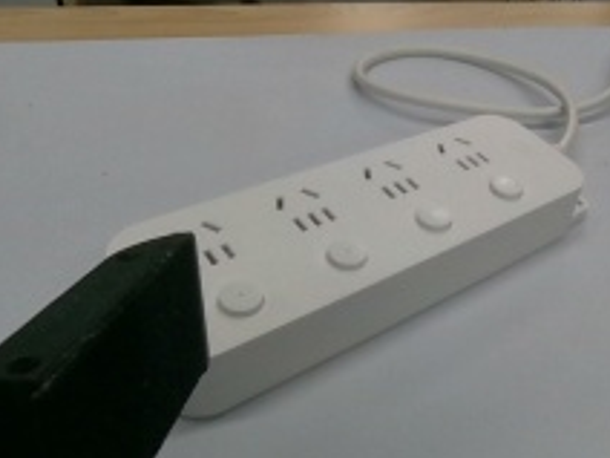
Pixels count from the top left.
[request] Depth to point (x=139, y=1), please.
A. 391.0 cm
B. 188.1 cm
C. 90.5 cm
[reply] B.
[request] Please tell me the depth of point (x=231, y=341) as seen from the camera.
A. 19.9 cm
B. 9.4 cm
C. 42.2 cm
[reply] A.
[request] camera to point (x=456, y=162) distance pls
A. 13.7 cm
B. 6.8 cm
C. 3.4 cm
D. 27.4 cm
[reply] D.
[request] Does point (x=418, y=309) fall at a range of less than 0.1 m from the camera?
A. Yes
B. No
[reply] B.
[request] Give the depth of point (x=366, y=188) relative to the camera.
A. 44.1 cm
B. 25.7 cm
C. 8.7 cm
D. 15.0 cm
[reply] B.
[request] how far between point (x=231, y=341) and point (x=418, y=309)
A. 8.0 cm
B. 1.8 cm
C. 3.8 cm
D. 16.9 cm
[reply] A.
